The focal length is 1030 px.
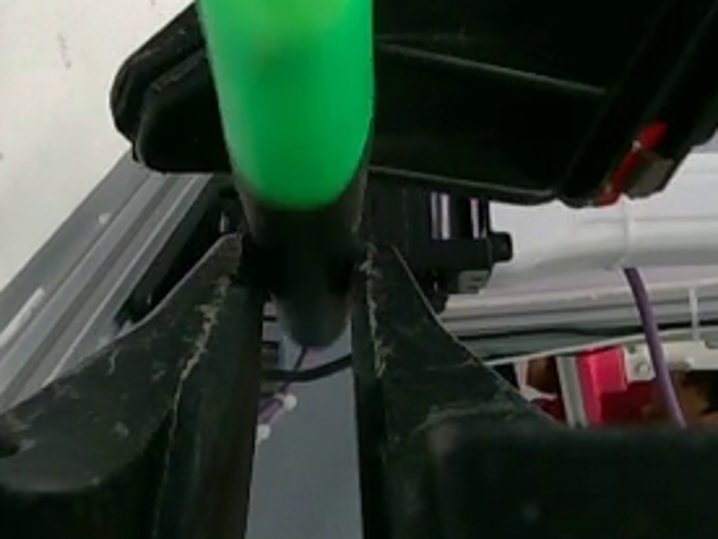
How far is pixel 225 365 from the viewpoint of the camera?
9.7cm

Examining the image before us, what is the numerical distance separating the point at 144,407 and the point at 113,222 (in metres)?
0.38

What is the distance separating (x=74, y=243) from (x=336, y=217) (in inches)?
12.64

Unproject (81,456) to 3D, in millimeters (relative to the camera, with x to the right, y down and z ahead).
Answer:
(-20, 13, 74)

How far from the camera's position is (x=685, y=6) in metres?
0.17

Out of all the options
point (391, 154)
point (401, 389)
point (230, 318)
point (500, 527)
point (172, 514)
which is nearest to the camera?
point (500, 527)

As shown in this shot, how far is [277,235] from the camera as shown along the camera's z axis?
130 millimetres

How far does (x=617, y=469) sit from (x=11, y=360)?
377mm

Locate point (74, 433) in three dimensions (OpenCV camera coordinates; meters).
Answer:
(-0.022, 0.012, 0.080)

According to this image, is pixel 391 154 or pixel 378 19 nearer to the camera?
pixel 378 19

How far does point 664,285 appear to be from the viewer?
2.714ft

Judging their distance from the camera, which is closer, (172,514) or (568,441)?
(568,441)

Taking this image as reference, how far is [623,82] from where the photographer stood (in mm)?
174

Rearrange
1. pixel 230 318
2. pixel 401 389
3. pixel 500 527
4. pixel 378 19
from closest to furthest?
pixel 500 527
pixel 401 389
pixel 230 318
pixel 378 19

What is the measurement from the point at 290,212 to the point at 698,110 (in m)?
0.09

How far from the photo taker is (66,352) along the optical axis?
41.8 cm

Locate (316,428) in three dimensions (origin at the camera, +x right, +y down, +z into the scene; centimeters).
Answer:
(-0.3, 1.2, 8.2)

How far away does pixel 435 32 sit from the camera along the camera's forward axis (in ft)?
0.53

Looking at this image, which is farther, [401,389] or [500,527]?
[401,389]

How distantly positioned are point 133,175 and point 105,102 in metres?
0.04

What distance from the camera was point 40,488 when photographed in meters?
0.04

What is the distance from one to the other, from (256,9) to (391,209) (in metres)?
0.39

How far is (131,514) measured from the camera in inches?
1.85
